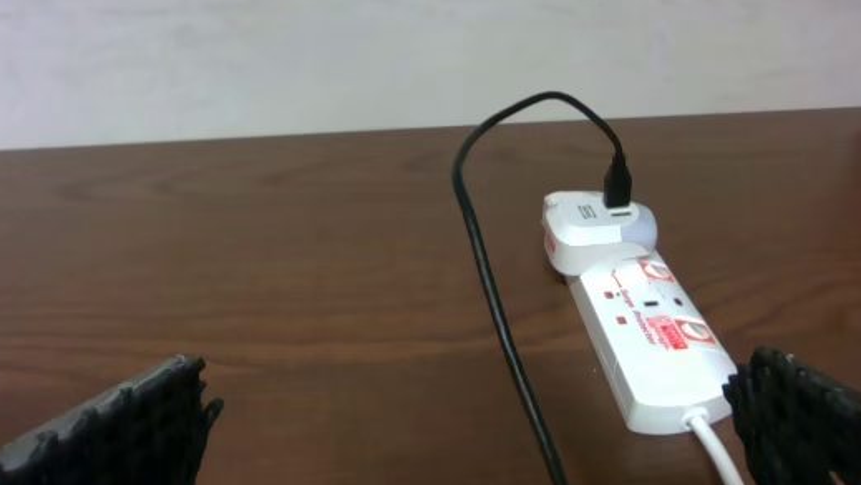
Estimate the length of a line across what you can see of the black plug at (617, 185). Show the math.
Actual size ≈ 3.4 cm
Opposite edges: (617, 153), (617, 206)
Apparent size = 206 - 153 = 53 px
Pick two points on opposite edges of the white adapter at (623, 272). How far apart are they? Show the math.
Actual size ≈ 15.1 cm
Opposite edges: (586, 192), (692, 419)
Apparent size = sqrt((692 - 586)^2 + (419 - 192)^2) = 251 px
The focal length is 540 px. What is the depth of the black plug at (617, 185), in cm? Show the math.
Depth = focal length * actual size / apparent size = 540 * 3.4 / 53 = 34.6 cm
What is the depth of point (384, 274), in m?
0.390
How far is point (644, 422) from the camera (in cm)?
26.8
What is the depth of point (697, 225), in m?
0.436
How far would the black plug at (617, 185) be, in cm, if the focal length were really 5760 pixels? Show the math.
Depth = focal length * actual size / apparent size = 5760 * 3.4 / 53 = 369.5 cm
